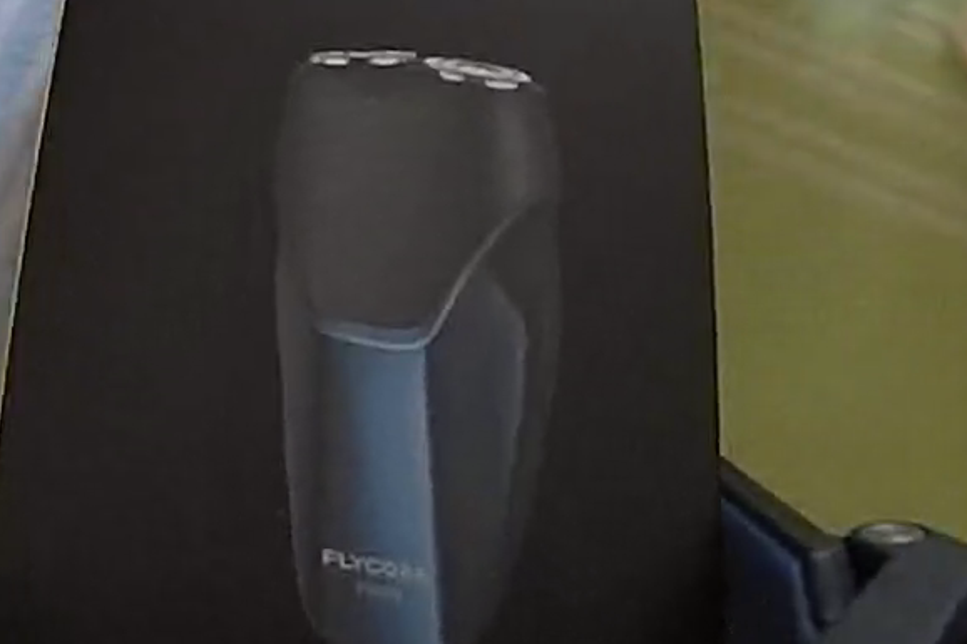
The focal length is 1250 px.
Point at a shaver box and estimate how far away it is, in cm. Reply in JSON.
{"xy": [350, 512], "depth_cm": 11.7}
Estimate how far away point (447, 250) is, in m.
0.13
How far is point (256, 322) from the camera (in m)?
0.12
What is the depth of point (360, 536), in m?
0.12
